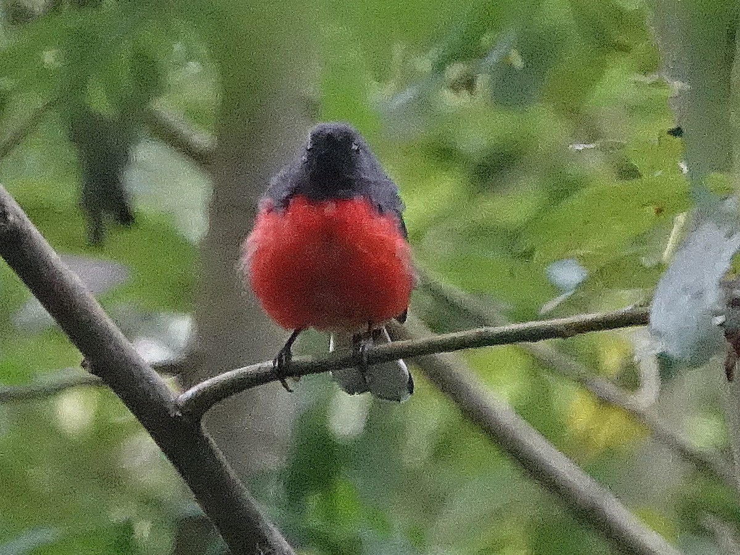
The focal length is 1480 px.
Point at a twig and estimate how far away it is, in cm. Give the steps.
Location: (402, 349)
Endpoints: (177, 401), (647, 312)
Span in the image = sqrt((647 - 177)^2 + (401 - 312)^2) = 478 px
True span: about 15.2 cm
Distance from the camera = focal length * true span / span in the image = 1480 * 15.2 / 478 = 47.1 cm
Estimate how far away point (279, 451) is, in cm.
69.5
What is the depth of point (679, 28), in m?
0.460
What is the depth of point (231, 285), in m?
0.704
